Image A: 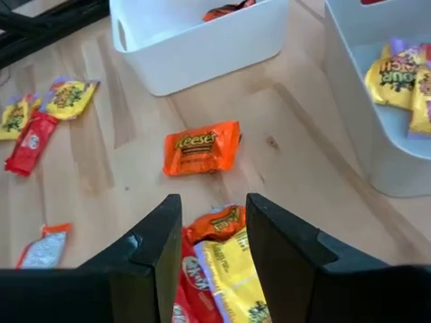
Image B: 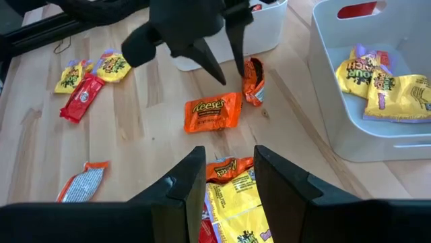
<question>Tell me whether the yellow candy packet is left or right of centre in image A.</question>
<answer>Left</answer>
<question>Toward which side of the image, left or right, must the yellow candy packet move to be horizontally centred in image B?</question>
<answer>Left</answer>
